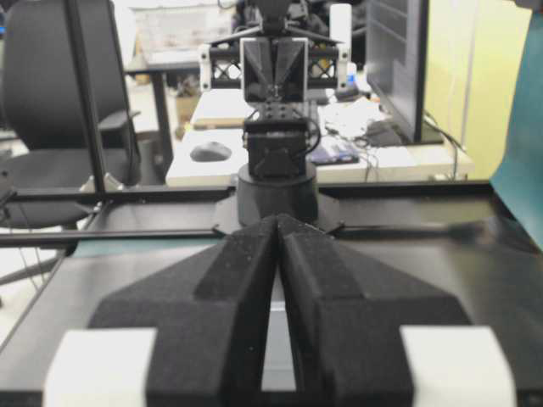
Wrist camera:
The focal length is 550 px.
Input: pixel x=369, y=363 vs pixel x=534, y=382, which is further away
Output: Pixel x=534, y=382.
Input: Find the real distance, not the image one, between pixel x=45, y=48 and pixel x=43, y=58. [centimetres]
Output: 3.0 cm.
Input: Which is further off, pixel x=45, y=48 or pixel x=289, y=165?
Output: Pixel x=45, y=48.
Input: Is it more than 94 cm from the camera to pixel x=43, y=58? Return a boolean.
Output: True
